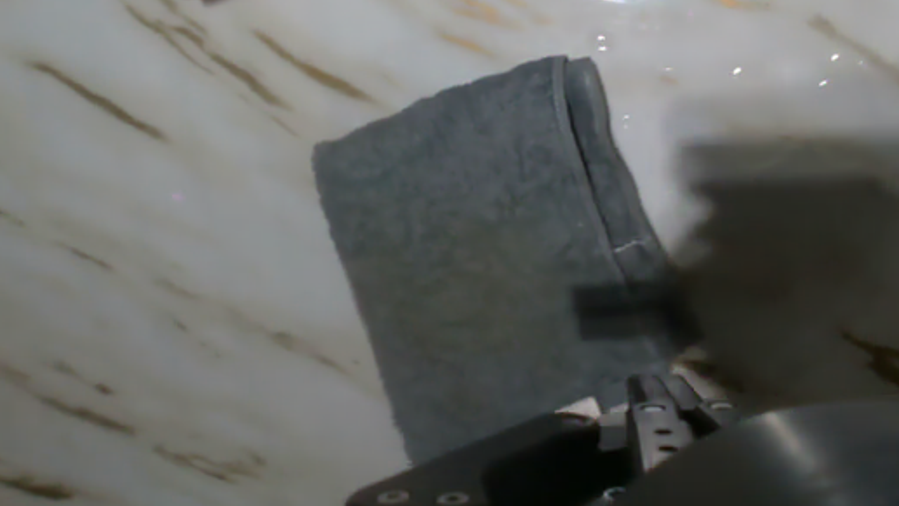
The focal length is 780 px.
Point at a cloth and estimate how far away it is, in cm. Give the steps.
Location: (487, 219)
Edge pixels: (358, 306), (640, 208)
Size in pixels = √((640 - 358)² + (306 - 208)²) = 299 px
Real size ≈ 15.9 cm
Distance = focal length × real size / size in pixels = 780 × 15.9 / 299 = 41.5 cm
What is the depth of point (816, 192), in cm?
40.7
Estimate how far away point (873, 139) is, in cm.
39.7
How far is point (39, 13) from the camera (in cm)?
44.5
